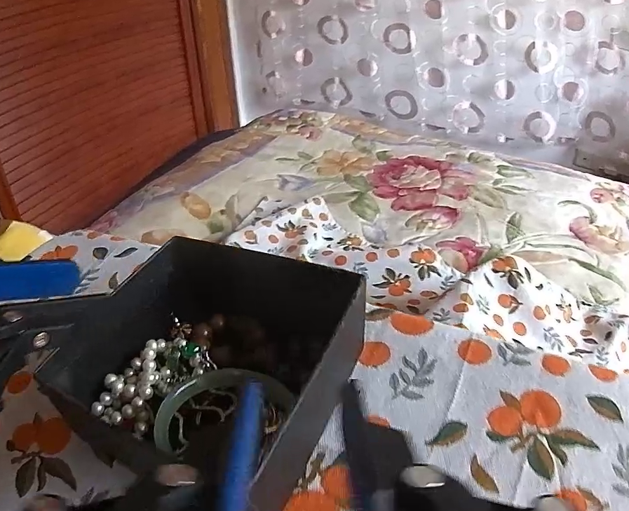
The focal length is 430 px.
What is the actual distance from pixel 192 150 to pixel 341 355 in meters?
1.125

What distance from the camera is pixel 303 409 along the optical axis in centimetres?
16.5

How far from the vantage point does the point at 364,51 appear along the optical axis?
1883 millimetres

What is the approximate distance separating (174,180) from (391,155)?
0.600 meters

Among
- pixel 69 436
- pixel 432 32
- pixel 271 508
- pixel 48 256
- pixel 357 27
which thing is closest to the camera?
pixel 271 508

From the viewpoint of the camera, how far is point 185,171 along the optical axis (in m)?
1.010

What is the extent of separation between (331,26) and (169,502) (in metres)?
2.146

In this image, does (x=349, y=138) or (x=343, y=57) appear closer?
(x=349, y=138)

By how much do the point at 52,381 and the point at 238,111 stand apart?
2314 millimetres

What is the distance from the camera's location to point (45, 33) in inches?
28.65

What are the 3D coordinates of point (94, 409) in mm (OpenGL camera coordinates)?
(-124, -85, -209)

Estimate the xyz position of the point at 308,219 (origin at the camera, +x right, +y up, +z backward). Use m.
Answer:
(-0.013, 0.072, -0.870)

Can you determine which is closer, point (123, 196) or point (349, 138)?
point (123, 196)

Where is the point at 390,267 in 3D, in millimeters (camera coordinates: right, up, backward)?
(131, -20, -734)

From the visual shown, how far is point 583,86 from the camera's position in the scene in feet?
4.963

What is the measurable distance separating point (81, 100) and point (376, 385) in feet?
3.216

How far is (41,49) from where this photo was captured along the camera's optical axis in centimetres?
73.0

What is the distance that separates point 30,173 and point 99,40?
1.217 feet

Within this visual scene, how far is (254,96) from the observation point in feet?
7.372

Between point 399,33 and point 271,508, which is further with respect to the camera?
point 399,33

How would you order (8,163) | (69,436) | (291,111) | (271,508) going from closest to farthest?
(271,508) < (69,436) < (8,163) < (291,111)

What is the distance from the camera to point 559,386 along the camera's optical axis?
0.214 metres

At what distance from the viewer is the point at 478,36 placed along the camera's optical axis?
5.314ft
